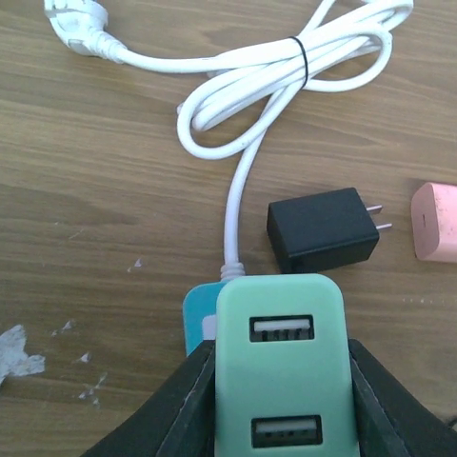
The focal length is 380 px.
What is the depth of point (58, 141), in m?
0.213
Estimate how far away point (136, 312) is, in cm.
18.4
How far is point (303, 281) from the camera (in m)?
0.076
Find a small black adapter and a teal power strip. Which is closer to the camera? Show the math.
Small black adapter: pixel (319, 232), depth ≈ 18.2 cm
Teal power strip: pixel (285, 402), depth ≈ 7.2 cm
Depths: 7.2 < 18.2
Closer to the camera: teal power strip
